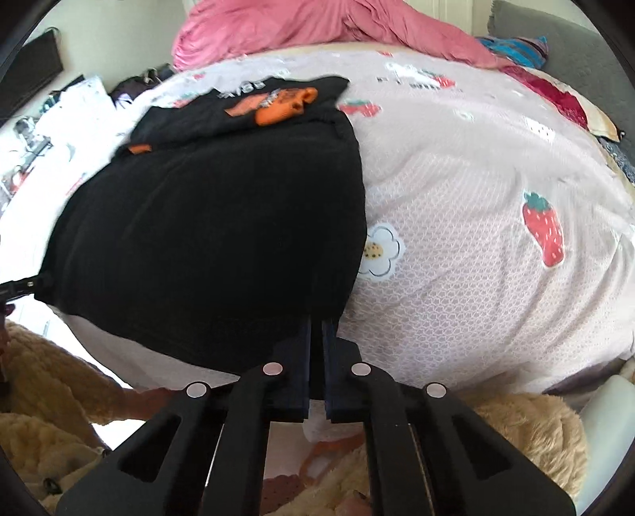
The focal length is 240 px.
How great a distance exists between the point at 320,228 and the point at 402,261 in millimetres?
53

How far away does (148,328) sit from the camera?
145 mm

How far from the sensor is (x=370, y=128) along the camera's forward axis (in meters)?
0.23

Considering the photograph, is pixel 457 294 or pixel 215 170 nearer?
pixel 457 294

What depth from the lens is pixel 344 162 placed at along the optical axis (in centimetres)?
16.8

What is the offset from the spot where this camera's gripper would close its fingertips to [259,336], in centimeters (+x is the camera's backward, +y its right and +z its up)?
(-0.1, -3.3, -0.6)

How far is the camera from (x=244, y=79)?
1.396ft

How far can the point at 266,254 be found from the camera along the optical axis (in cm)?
14.1

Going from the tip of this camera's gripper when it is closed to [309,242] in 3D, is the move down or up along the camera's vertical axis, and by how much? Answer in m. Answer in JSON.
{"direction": "up", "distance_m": 0.047}

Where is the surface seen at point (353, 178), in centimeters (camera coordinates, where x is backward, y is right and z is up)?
(-15.7, 2.5, 5.6)

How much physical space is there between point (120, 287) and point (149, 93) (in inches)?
45.21

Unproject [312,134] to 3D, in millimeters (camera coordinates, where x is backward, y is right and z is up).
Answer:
(-218, -3, 125)

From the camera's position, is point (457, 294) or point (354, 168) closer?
point (457, 294)

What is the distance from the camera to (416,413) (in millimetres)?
63

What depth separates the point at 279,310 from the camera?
131 mm

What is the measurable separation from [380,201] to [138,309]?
194 mm

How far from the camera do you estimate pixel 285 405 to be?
0.212 feet

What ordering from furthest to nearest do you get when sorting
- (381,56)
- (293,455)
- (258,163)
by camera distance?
1. (381,56)
2. (293,455)
3. (258,163)

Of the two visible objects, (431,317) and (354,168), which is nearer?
(431,317)

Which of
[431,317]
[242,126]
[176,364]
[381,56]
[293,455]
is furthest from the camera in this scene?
[381,56]

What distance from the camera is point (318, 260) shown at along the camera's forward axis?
136 mm

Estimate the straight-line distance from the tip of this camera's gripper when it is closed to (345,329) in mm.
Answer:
15

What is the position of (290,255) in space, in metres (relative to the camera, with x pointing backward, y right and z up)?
(-0.139, -0.014, 0.003)

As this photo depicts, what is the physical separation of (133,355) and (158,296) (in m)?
0.08

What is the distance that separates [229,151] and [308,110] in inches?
4.41

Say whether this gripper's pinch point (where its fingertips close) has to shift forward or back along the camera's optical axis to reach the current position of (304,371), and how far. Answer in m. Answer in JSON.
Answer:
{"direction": "back", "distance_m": 0.050}

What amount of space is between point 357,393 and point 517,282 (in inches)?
5.15
